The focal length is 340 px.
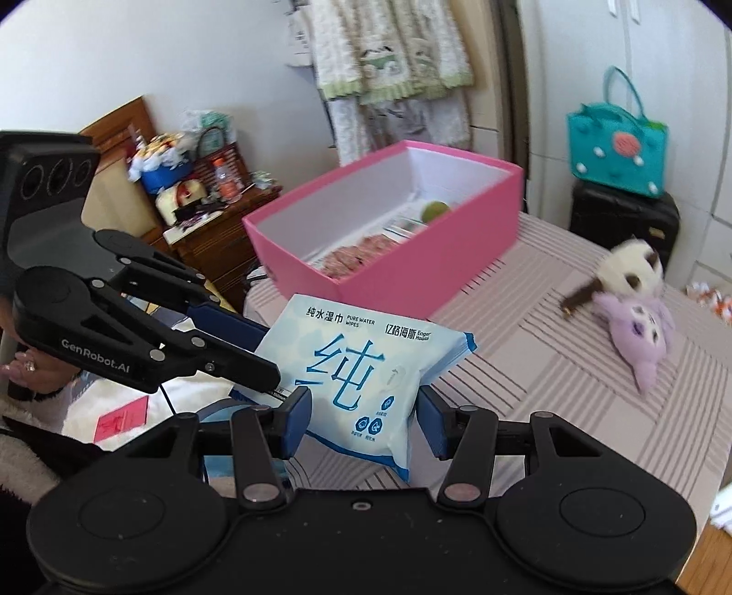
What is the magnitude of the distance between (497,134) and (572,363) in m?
1.211

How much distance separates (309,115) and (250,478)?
171.6cm

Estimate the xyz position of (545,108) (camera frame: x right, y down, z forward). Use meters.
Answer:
(0.606, -0.687, 0.842)

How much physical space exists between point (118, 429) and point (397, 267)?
2.382 feet

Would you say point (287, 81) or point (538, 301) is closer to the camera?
point (538, 301)

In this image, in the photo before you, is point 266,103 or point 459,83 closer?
point 459,83

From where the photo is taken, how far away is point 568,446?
0.072 meters

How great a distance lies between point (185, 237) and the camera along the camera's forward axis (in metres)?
1.039

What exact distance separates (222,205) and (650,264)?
4.008 feet

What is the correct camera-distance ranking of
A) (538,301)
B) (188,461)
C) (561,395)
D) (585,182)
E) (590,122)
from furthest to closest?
(585,182), (590,122), (538,301), (561,395), (188,461)

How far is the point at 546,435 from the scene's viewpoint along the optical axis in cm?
7.3

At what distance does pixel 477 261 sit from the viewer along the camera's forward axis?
37.6 centimetres

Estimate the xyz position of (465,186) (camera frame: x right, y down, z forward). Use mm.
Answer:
(148, -186, 440)

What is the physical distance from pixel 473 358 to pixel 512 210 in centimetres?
20.0

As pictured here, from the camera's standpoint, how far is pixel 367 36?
0.781 metres

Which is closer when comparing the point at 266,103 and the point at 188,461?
the point at 188,461

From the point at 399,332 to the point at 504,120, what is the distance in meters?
1.344

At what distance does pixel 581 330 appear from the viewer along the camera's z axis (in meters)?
0.306

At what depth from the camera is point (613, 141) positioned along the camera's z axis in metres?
0.619

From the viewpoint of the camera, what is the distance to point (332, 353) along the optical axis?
181 millimetres

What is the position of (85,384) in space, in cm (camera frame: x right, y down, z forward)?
(-78.3, 18.9, 72.6)

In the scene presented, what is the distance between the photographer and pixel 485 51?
2.975 feet

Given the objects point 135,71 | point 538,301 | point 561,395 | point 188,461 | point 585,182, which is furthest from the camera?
point 135,71
